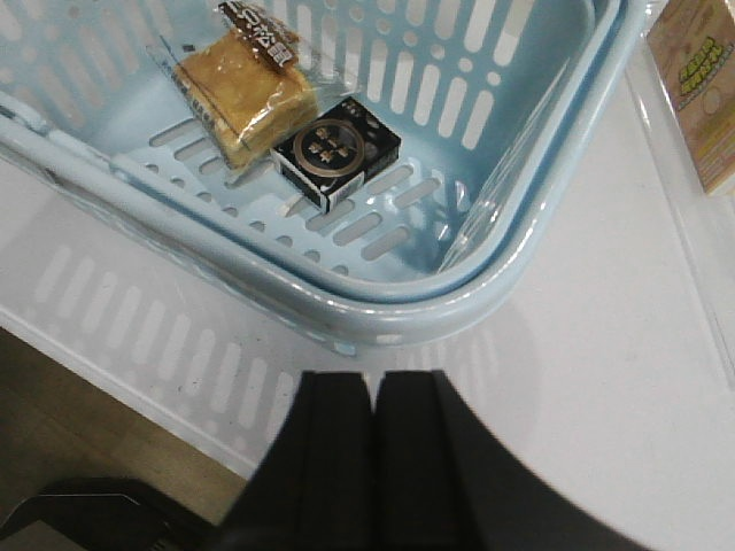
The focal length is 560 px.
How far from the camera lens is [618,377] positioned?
0.367 m

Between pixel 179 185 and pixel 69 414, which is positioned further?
pixel 69 414

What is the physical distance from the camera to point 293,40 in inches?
14.98

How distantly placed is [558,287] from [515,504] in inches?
13.35

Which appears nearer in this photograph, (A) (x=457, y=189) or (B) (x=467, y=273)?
(B) (x=467, y=273)

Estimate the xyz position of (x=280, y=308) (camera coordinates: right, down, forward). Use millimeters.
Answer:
(-28, 15, 188)

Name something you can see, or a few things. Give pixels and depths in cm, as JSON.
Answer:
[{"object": "tissue", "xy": [337, 150], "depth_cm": 38.7}, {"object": "bread", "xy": [247, 98], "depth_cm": 37.1}]

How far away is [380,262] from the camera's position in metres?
0.384

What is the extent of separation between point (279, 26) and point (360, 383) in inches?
13.26

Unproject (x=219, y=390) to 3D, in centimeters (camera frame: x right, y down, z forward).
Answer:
(-8.9, 7.9, 35.0)

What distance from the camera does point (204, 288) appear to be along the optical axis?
1.235ft

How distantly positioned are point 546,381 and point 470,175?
0.152 meters

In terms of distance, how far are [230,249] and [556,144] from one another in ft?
0.406

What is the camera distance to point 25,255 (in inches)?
14.94

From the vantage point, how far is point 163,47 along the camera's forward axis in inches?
16.67

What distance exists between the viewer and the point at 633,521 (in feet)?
1.091

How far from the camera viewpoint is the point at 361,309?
0.583 feet

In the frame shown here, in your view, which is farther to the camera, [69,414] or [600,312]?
[69,414]
